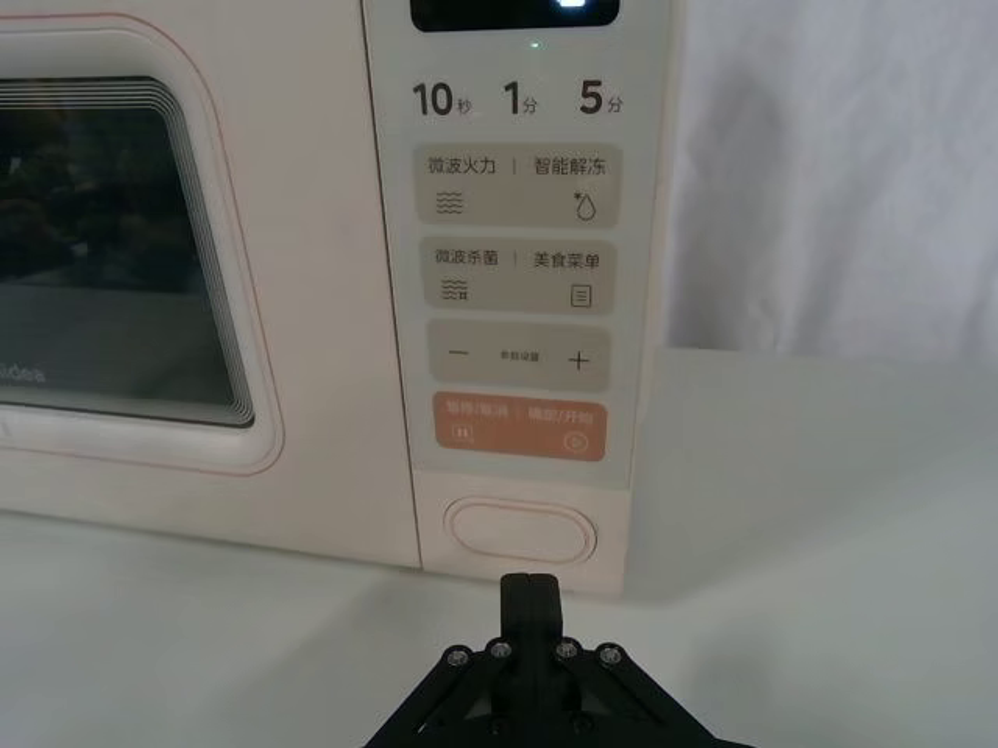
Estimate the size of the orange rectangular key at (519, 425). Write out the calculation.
Real size ≈ 5.9 cm
Edges: (433, 418), (606, 433)
Size in the image = √((606 - 433)² + (433 - 418)²) = 174 px
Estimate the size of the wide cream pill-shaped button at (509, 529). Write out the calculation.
Real size ≈ 5.7 cm
Edges: (446, 522), (596, 539)
Size in the image = √((596 - 446)² + (539 - 522)²) = 151 px
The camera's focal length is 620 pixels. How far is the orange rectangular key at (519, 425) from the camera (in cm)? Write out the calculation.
Depth = focal length · real size / size in the image = 620 · 5.9 / 174 = 21.0 cm
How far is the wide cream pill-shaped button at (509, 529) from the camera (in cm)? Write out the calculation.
Depth = focal length · real size / size in the image = 620 · 5.7 / 151 = 23.4 cm
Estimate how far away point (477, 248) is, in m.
0.18
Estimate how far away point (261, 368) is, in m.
0.22
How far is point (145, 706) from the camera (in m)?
0.22
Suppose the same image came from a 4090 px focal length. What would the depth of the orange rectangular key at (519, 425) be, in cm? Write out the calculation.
Depth = focal length · real size / size in the image = 4090 · 5.9 / 174 = 138.7 cm
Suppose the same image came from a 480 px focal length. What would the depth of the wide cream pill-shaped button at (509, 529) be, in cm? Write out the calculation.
Depth = focal length · real size / size in the image = 480 · 5.7 / 151 = 18.1 cm
